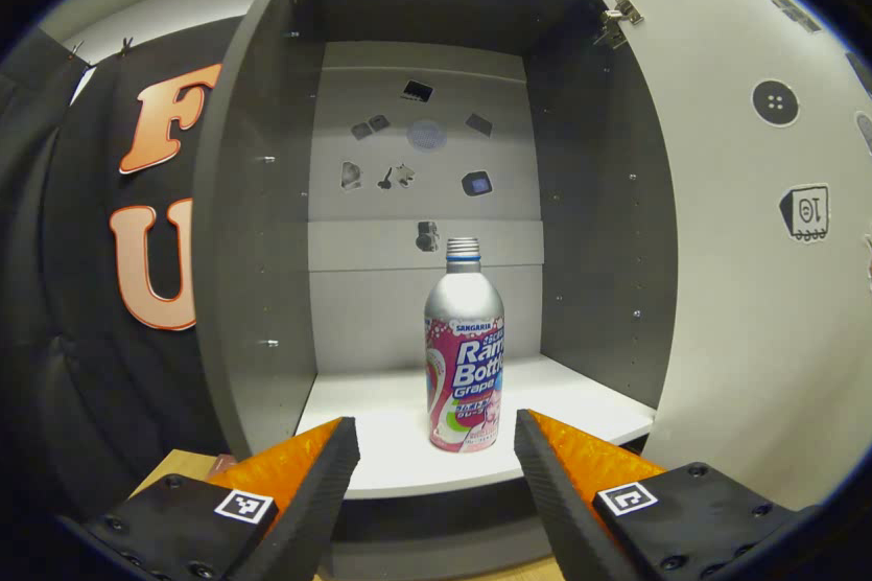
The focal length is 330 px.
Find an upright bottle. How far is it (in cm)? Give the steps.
Location: (466, 347)
Edges: (424, 345), (503, 345)
Size in pixels = 503 − 424 = 79 px
Real size ≈ 6.0 cm
Distance from the camera = focal length × real size / size in pixels = 330 × 6.0 / 79 = 25.1 cm
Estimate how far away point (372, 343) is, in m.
0.457
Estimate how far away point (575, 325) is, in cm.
39.9
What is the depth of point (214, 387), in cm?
15.7
